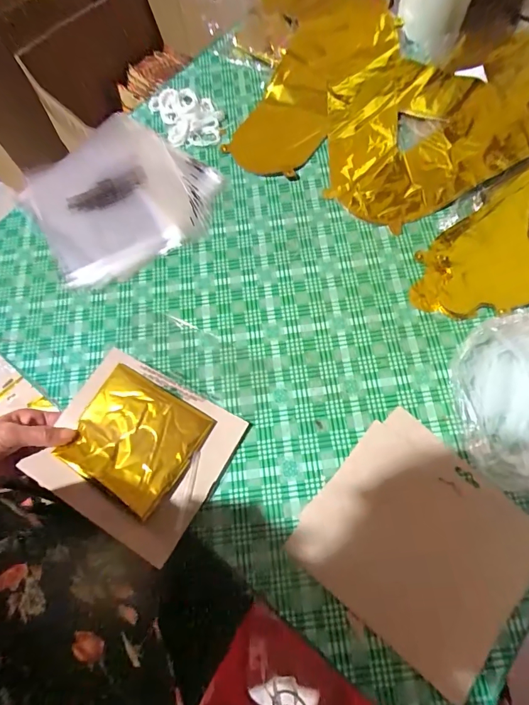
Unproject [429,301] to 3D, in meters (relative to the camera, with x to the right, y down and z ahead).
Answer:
(0.200, -0.062, 0.470)

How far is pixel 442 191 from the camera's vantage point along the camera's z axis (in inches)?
20.42

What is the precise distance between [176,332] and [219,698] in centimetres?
54.0

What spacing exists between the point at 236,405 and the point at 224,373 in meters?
0.042

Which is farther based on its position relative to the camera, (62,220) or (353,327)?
(62,220)

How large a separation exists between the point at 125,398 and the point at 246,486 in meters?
0.168

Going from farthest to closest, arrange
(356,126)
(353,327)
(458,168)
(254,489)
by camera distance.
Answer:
(356,126), (458,168), (353,327), (254,489)

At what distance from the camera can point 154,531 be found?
15.16 inches

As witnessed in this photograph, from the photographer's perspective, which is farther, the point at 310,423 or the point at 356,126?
the point at 356,126

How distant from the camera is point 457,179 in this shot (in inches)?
20.31

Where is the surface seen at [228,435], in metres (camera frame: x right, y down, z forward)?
(-0.040, 0.092, 0.428)

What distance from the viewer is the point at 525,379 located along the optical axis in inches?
16.32

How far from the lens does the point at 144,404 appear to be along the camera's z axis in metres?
0.434

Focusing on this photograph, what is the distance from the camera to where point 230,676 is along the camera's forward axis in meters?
0.604

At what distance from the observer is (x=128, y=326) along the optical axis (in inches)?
19.08

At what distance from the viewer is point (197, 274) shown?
19.95 inches

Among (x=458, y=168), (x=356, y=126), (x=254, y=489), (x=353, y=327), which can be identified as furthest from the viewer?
(x=356, y=126)

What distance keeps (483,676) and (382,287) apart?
15.60 inches

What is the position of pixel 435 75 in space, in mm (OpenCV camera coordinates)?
(249, -406, 568)

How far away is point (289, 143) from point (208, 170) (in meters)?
0.126

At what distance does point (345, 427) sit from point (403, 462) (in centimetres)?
6.8

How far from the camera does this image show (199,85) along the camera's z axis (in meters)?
0.619

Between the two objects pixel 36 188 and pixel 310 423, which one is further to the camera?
pixel 36 188
